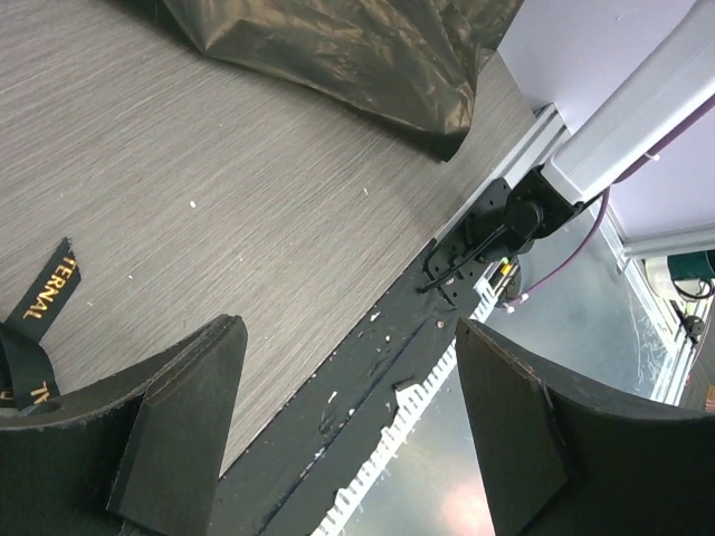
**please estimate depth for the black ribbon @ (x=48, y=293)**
31.5 cm

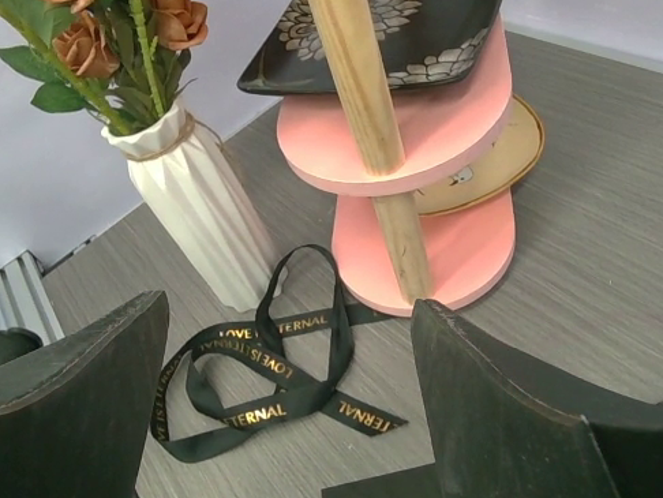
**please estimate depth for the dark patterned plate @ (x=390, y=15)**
46.1 cm

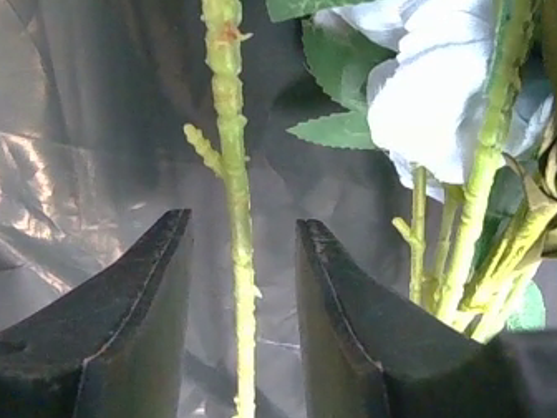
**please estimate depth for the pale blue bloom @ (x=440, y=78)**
12.4 cm

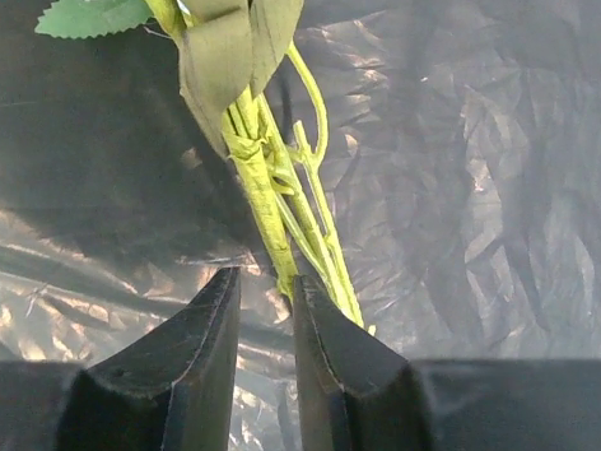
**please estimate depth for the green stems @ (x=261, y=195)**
12.9 cm

